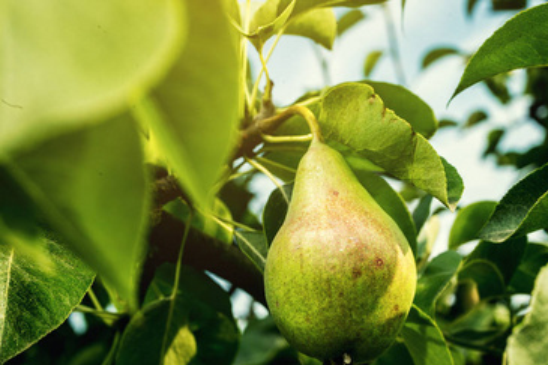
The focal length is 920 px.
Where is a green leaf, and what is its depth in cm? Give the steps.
Location: (93, 196)
Edge pixels: (68, 134), (135, 295)
Apparent size = √((135 − 68)² + (295 − 134)²) = 174 px
True size ≈ 4.3 cm
Distance = focal length × true size / apparent size = 920 × 4.3 / 174 = 22.7 cm
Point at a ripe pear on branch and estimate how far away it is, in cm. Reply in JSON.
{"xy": [337, 265], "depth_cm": 34.0}
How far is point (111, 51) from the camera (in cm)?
21.4
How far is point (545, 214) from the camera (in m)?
0.355
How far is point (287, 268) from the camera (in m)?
0.348
